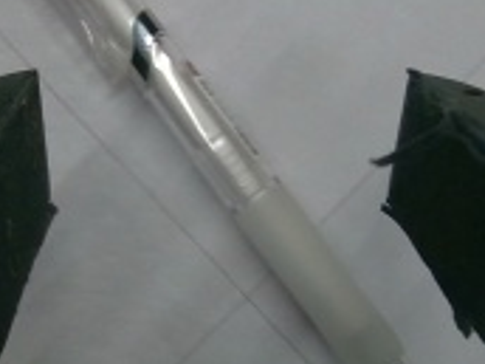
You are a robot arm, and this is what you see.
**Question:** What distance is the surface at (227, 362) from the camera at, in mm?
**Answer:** Close to 117 mm.

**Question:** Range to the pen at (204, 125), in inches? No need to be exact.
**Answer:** 5 in.

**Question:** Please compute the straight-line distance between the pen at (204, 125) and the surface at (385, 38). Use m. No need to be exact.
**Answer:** 0.04 m or so.

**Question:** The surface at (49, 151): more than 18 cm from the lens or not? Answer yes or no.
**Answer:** No.

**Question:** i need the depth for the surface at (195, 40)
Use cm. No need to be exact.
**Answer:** I'd say 13 cm.

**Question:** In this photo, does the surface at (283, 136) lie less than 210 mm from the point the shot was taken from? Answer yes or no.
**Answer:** Yes.

